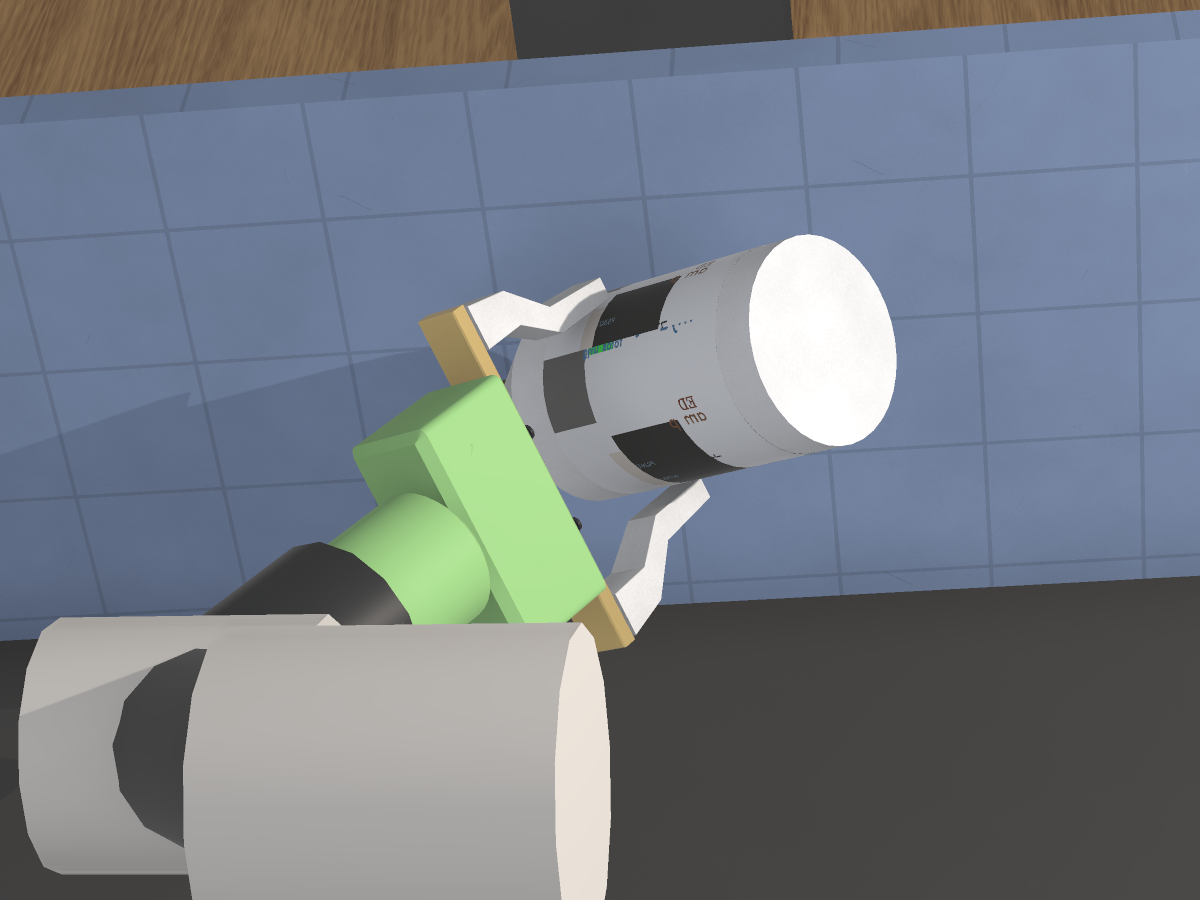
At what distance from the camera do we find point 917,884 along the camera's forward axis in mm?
1076

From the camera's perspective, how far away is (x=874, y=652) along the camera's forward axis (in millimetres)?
1179

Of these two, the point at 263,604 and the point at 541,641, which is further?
the point at 263,604

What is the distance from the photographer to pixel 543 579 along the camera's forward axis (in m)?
1.010

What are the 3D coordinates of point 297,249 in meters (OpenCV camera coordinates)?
(-0.107, -0.071, 1.132)

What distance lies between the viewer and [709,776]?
44.60 inches

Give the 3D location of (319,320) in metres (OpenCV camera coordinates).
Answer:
(-0.101, -0.047, 1.149)

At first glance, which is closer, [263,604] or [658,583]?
[263,604]

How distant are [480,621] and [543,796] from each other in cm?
33.9

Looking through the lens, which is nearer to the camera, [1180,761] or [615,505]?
[1180,761]

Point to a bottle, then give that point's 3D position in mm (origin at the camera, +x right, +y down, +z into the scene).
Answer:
(710, 371), at (35, -25, 1015)

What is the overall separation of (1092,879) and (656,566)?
0.180 m

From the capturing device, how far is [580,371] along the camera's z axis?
105.8 centimetres

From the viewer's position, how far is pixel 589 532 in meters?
1.198

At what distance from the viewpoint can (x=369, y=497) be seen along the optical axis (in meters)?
1.194

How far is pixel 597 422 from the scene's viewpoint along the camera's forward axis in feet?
3.464

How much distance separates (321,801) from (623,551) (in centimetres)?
39.7

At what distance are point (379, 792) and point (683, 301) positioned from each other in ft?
1.248
